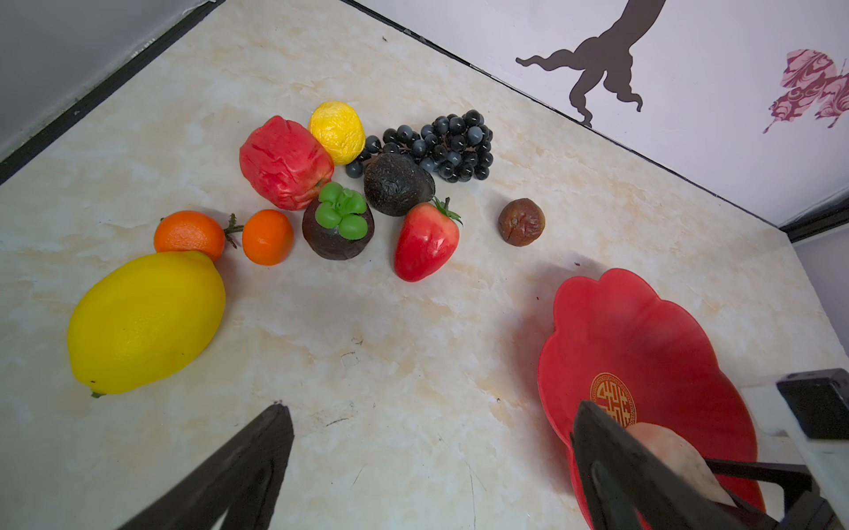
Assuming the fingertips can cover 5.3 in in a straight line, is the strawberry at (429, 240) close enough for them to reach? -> No
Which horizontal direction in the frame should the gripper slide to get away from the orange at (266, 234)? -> Right
